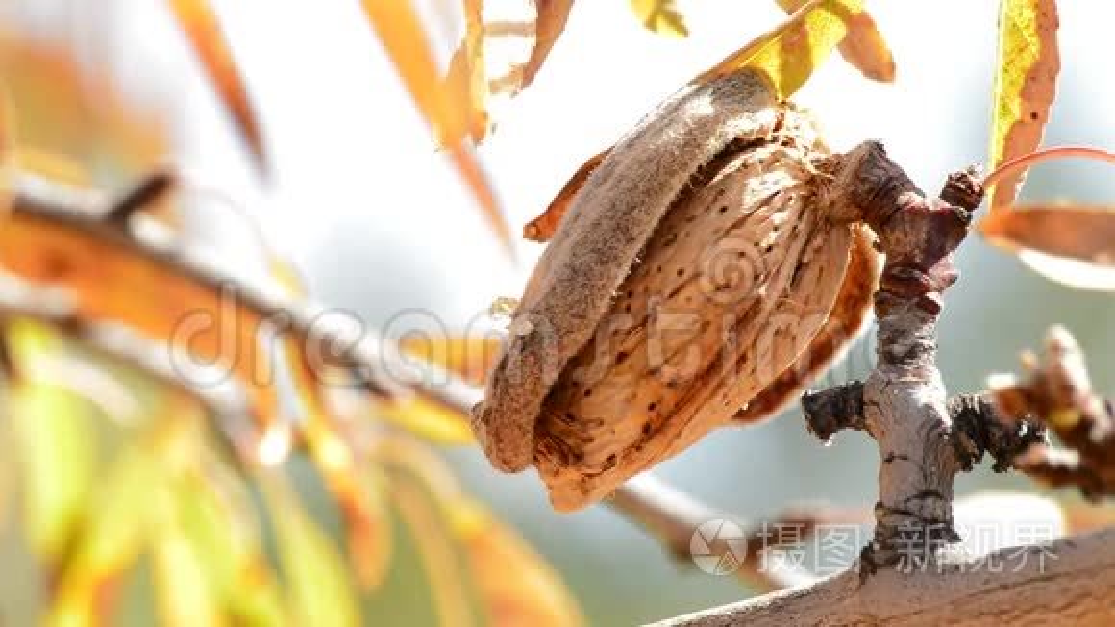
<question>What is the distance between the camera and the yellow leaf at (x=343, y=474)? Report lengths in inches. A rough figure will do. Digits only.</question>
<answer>14</answer>
